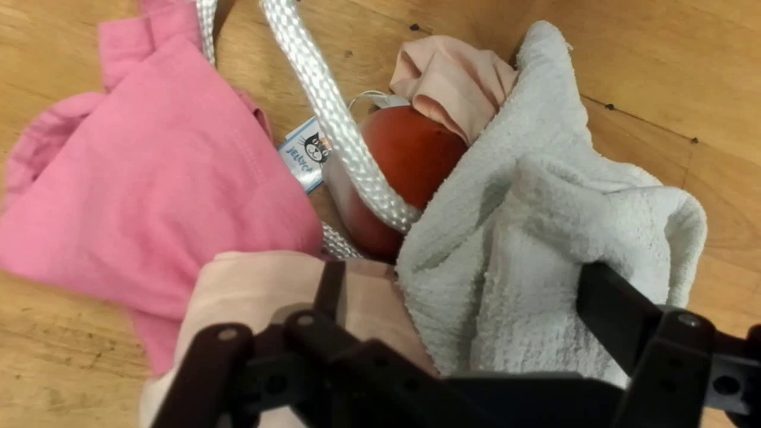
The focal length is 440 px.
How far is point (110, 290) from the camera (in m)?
0.206
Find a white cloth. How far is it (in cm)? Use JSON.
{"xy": [543, 208], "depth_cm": 14.5}
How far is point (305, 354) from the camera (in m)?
0.105
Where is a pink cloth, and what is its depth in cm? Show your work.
Pixel: (151, 185)
Opposite edges: (30, 278), (253, 104)
Size in pixels = sqrt((253 - 30)**2 + (278 - 104)**2) = 283 px
Actual size ~ 13.4 cm
Distance = focal length * actual size / size in pixels = 440 * 13.4 / 283 = 20.8 cm
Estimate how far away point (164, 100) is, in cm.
21.4
